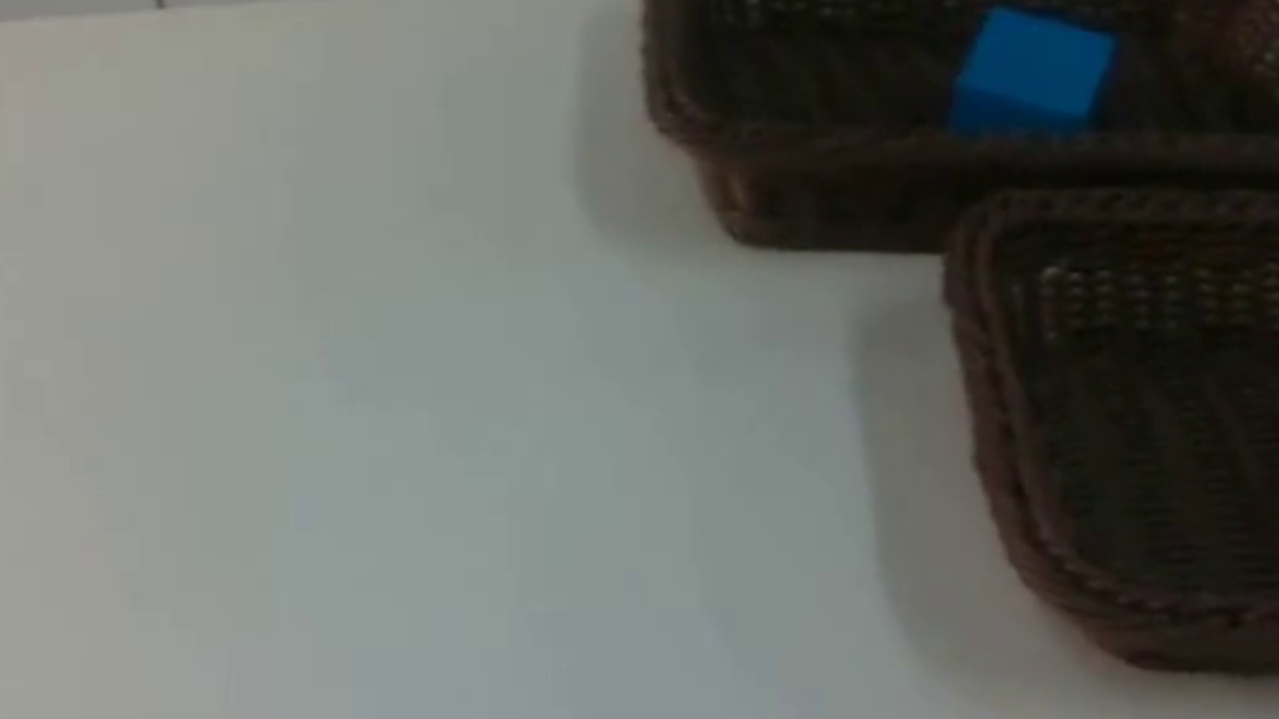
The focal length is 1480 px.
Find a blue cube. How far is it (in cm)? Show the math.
Position in the image: (1031, 71)
Opposite edges: (961, 67), (1102, 90)
Size in the image = sqrt((1102 - 961)**2 + (90 - 67)**2) = 143 px
Physical size ~ 5.2 cm
Distance = focal length * physical size / size in the image = 1480 * 5.2 / 143 = 53.8 cm
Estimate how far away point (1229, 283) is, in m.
0.530
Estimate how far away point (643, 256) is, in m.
0.607
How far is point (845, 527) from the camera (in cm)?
51.0
